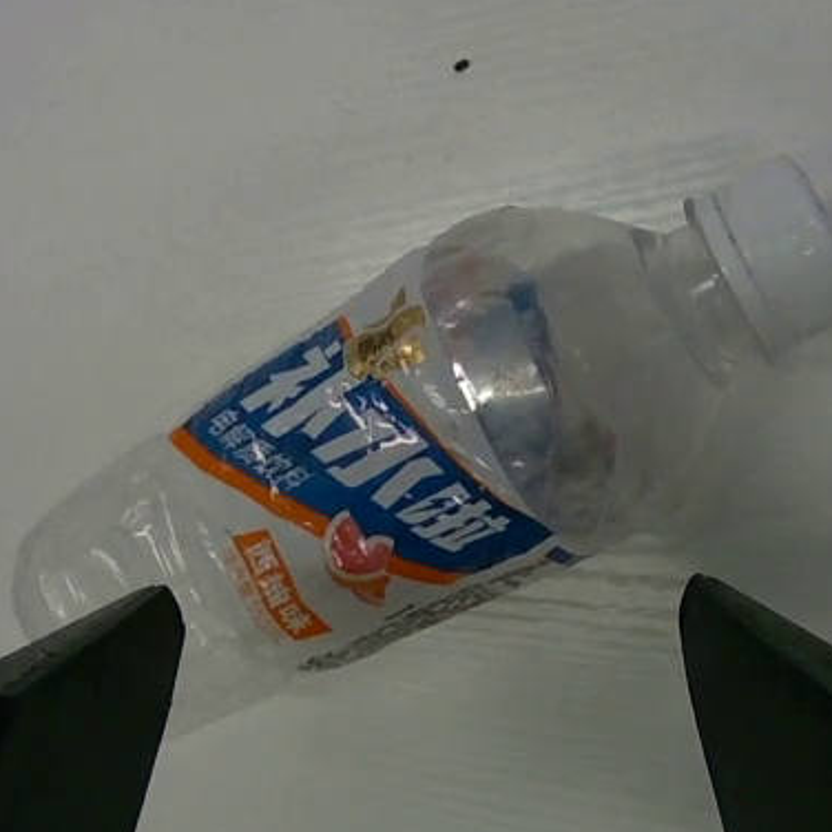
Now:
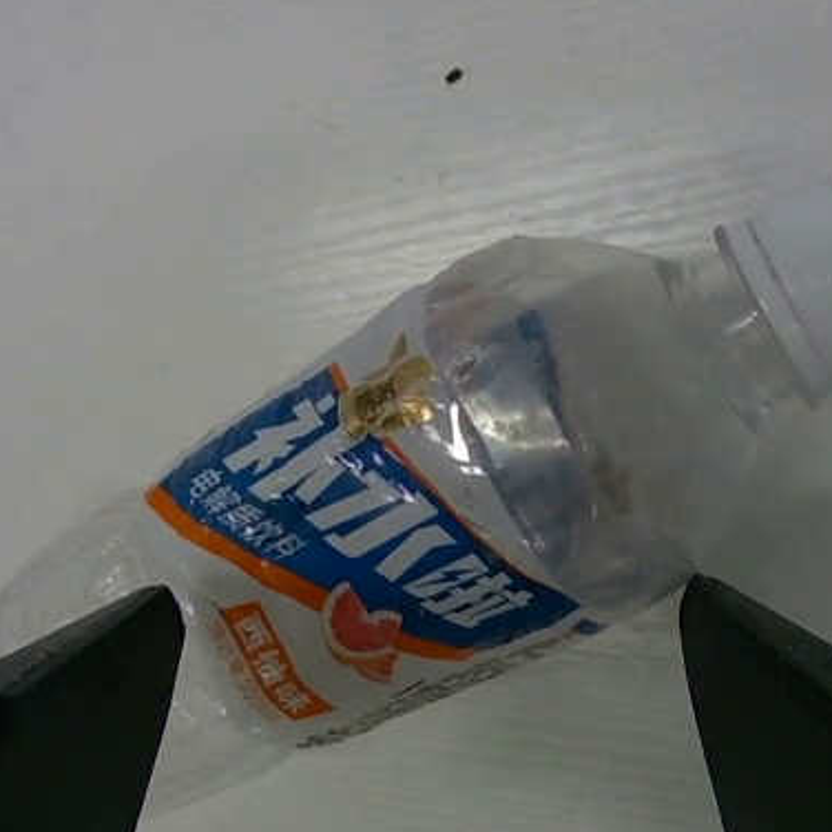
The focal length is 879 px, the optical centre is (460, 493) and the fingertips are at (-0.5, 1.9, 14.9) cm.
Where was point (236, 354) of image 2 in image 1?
[258, 317]
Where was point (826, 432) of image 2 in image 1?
[794, 394]
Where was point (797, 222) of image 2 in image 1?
[755, 194]
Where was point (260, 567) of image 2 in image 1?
[269, 497]
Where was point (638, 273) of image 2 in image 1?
[615, 239]
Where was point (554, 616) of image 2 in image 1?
[529, 542]
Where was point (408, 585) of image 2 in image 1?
[400, 512]
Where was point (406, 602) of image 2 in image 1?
[398, 528]
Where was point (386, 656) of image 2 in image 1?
[379, 578]
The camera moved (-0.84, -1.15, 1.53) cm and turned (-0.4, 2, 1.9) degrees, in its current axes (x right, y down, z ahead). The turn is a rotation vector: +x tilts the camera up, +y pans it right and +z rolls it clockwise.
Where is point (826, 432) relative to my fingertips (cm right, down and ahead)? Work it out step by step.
Match in image 1: (794, 394)
Lens distortion: small
With the camera's turn undone = (794, 394) rotated by (0.4, -2, -1.9) degrees = (756, 379)
Parallax in x = 756 - 826 = -70 px
Pixels from centre = 756 - 460 = 296 px
Depth = (focal length * move right - pixels from centre * move ahead) / parallax = (879 * (-0.84) - 296 * 1.53) / (-70) = (-738.36 - 452.88) / (-70) = -1191.24 / (-70) = 17.0 cm
Right of the camera = (x - centre x) * depth / focal length = (826 - 460) * 17.0 / 879 = 7.1 cm
Down from the camera = (y - centre y) * depth / focal length = (432 - 493) * 17.0 / 879 = -1.2 cm
Offset = (right, down, depth) - fingertips = (7.1, -1.2, 17.0) - (-0.5, 1.9, 14.9) = (7.6, -3.1, 2.1) cm
Between the fingers? no
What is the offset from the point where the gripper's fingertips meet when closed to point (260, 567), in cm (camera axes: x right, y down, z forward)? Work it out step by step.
Match in image 1: (269, 497)
Lens distortion: small
With the camera's turn undone = (269, 497) rotated by (0.4, -2, -1.9) degrees = (237, 498)
Parallax in y = 498 - 567 = -69 px
Pixels from centre = 498 - 493 = 5 px
Depth = (focal length * move down - pixels from centre * move ahead) / parallax = (879 * (-1.15) - 5 * 1.53) / (-69) = (-1010.85 - 7.65) / (-69) = -1018.5 / (-69) = 14.8 cm
Right of the camera = (x - centre x) * depth / focal length = (260 - 460) * 14.8 / 879 = -3.4 cm
Down from the camera = (y - centre y) * depth / focal length = (567 - 493) * 14.8 / 879 = 1.2 cm
Offset = (right, down, depth) - fingertips = (-3.4, 1.2, 14.8) - (-0.5, 1.9, 14.9) = (-2.9, -0.7, -0.1) cm
Between the fingers? maybe
